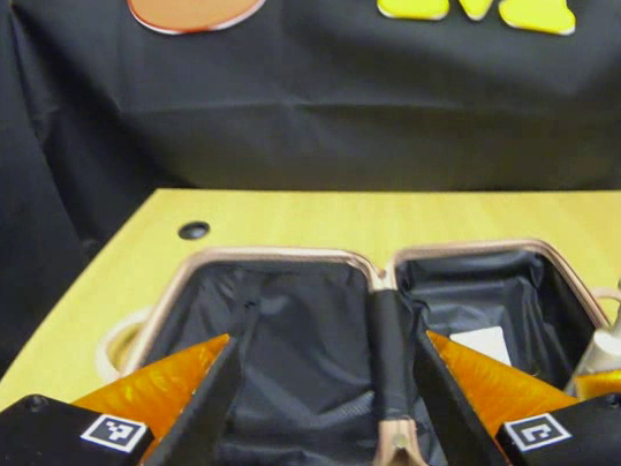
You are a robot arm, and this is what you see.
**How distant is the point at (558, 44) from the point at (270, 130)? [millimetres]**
Roughly 524 millimetres in a straight line.

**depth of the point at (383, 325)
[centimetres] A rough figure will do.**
Roughly 31 centimetres from the viewpoint.

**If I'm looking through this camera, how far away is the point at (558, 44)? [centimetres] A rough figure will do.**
Approximately 42 centimetres.

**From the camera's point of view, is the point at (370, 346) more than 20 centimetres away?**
Yes.

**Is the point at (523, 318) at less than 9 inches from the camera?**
No.

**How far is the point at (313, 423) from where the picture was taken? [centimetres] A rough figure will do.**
About 25 centimetres from the camera.

